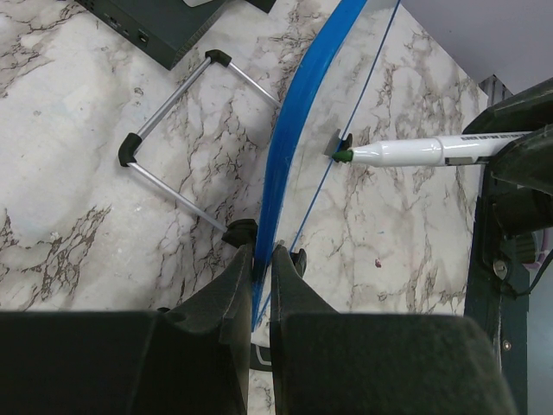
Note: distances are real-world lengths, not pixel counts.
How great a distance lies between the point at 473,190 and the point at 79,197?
49.2 centimetres

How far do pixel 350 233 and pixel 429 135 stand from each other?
233 mm

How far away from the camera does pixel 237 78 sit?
330 mm

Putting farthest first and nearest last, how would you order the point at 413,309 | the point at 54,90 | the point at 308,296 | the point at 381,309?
the point at 413,309 > the point at 381,309 > the point at 54,90 > the point at 308,296

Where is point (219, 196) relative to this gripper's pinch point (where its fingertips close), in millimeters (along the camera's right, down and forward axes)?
(-43, -31, 132)

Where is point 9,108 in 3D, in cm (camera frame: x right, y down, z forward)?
(-18.0, -6.9, 22.4)

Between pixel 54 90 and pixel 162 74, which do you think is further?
pixel 162 74

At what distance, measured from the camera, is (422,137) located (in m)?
0.466

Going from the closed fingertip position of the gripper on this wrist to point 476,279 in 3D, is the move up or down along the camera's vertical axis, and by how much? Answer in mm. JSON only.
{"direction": "down", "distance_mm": 68}

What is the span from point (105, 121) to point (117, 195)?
6.0 cm

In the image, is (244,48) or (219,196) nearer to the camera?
(219,196)

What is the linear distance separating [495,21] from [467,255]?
1.342 ft

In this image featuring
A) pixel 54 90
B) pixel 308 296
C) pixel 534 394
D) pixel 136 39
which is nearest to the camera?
pixel 308 296

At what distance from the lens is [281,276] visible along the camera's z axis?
105mm

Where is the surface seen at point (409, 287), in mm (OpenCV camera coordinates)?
(139, 81, 363)

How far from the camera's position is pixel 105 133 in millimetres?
250

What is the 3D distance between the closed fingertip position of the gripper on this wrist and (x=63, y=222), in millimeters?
152

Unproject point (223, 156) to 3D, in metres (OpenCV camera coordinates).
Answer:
(-0.049, -0.048, 0.295)

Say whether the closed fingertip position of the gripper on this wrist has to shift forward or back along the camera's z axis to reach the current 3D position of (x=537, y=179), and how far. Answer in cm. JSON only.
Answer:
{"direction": "back", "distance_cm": 3.4}

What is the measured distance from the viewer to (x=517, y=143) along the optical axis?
103 millimetres

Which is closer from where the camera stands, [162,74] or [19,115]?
[19,115]

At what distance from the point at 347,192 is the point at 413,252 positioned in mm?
107

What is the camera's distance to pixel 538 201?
1.421 ft

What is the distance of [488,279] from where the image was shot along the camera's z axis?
1.438 ft

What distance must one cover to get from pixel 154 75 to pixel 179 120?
0.147 feet

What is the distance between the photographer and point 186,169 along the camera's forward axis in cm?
27.4

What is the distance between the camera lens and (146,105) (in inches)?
10.77
